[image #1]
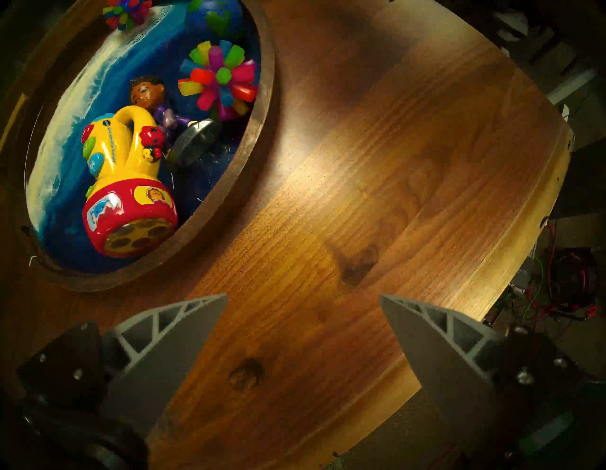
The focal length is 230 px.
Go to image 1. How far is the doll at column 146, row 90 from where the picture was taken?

19.2 centimeters

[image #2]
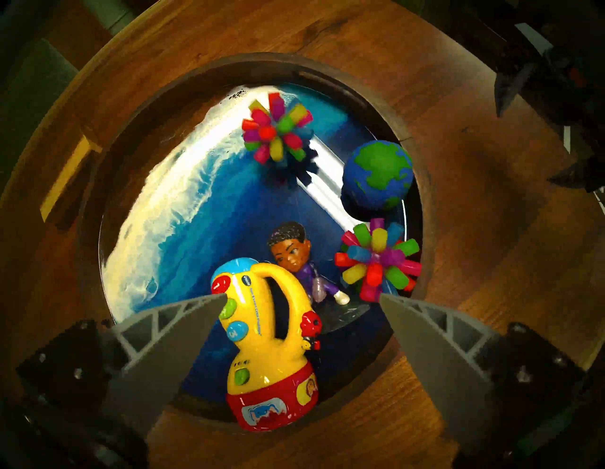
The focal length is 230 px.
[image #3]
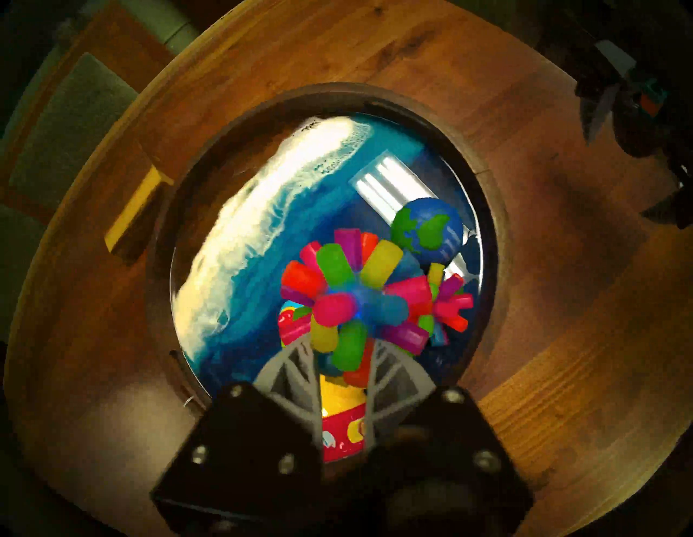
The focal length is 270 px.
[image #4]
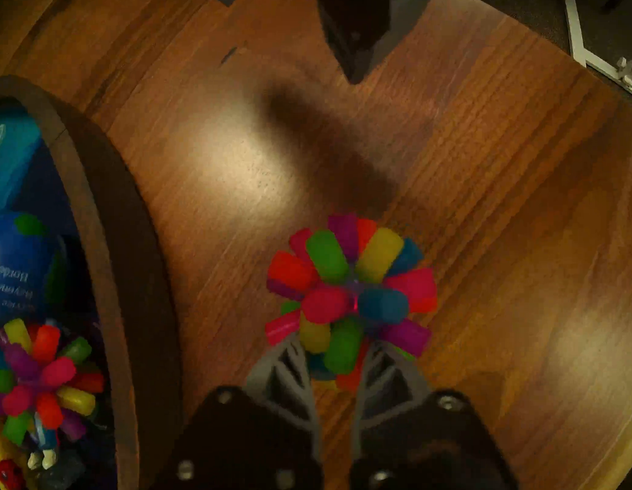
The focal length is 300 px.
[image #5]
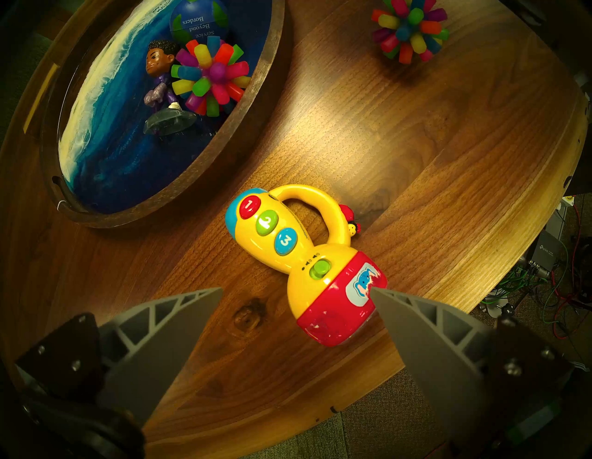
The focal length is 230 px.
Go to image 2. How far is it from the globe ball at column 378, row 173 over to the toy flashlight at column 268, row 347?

16.6 centimeters

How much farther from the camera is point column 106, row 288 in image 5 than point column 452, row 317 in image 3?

8.0 centimeters

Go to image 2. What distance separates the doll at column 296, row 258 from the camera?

20.4 centimeters

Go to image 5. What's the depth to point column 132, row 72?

25.3 centimeters

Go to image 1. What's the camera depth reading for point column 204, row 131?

19.6 centimeters

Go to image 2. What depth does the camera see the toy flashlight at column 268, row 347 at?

18.2 centimeters

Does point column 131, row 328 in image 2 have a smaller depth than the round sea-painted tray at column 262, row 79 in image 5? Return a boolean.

true

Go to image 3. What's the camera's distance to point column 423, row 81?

31.5 centimeters

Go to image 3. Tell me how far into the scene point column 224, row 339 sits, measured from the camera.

31.4 centimeters

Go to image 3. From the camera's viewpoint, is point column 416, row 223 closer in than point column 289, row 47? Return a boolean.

true

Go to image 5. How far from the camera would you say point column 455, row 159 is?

20.0 centimeters

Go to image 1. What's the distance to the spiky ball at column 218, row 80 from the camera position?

18.7 centimeters

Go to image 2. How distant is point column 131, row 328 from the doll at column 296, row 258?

14.7 centimeters

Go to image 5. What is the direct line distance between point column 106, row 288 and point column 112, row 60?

34.5 centimeters

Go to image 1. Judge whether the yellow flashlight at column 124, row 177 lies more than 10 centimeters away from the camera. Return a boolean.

true

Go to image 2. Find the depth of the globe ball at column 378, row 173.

18.1 centimeters

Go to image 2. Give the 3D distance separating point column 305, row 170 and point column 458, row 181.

17.7 centimeters

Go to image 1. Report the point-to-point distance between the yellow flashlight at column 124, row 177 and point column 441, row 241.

29.9 centimeters

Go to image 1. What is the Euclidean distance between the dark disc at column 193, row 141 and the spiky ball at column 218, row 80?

5.9 centimeters

